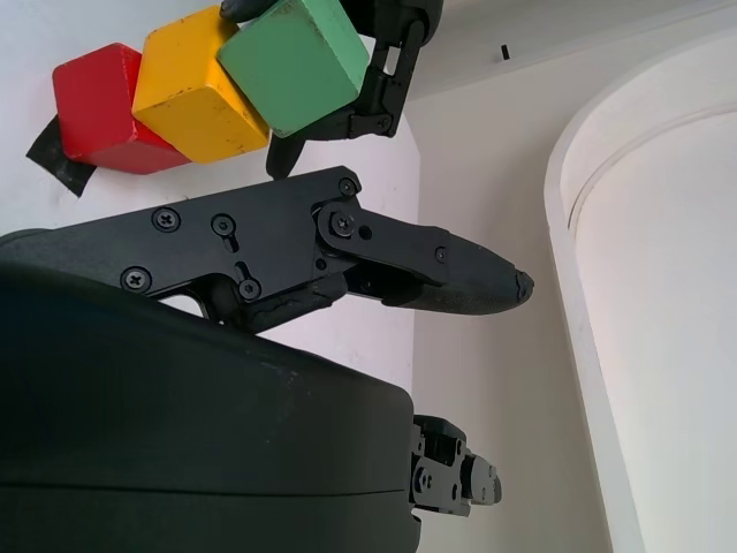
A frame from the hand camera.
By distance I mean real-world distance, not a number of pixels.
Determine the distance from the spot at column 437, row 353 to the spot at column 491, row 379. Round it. Roughly 14 centimeters in a straight line.
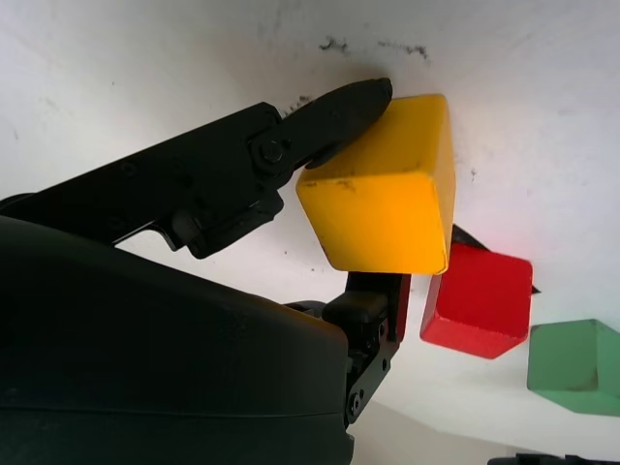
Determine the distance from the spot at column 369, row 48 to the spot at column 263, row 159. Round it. Roughly 8 centimeters in a straight line.
